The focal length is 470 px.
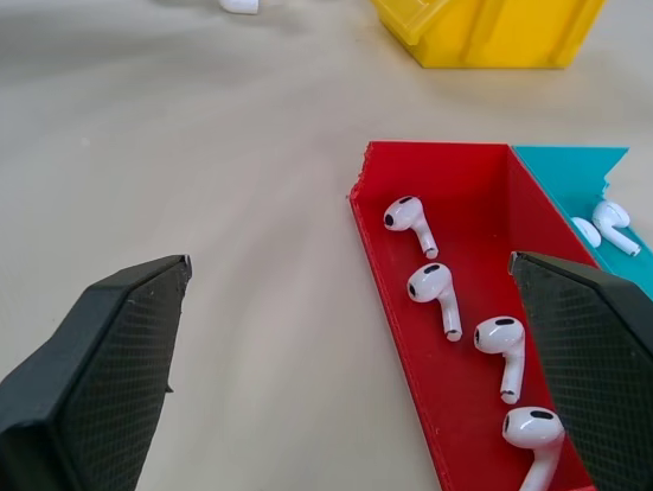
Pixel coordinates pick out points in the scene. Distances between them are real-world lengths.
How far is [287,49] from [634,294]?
1.047 feet

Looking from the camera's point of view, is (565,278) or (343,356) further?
(343,356)

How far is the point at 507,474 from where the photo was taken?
154 mm

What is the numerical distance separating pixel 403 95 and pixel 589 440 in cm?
28.1

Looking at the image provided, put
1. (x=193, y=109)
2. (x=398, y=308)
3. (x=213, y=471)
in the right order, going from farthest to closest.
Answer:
1. (x=193, y=109)
2. (x=398, y=308)
3. (x=213, y=471)

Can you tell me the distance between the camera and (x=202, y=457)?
0.472 ft

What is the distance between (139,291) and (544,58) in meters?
0.407

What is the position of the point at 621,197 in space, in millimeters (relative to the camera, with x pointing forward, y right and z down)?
(273, 175, -29)

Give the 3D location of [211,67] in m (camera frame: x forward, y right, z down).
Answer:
(0.305, -0.076, -0.118)

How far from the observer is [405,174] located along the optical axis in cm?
22.4

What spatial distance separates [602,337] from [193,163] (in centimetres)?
20.7

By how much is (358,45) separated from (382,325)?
0.851 feet

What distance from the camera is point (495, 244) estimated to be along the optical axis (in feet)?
0.742

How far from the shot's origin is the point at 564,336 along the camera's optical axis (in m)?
0.082

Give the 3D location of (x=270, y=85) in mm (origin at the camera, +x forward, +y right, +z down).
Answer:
(300, -36, -104)

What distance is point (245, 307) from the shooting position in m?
0.184

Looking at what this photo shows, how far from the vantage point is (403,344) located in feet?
0.594

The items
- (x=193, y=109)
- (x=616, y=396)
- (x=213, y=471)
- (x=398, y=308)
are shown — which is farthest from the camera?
(x=193, y=109)

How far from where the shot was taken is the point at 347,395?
0.166 m

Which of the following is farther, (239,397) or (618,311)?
(239,397)

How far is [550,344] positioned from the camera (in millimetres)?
88

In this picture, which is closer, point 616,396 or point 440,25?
point 616,396

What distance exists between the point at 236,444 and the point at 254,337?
0.039 m
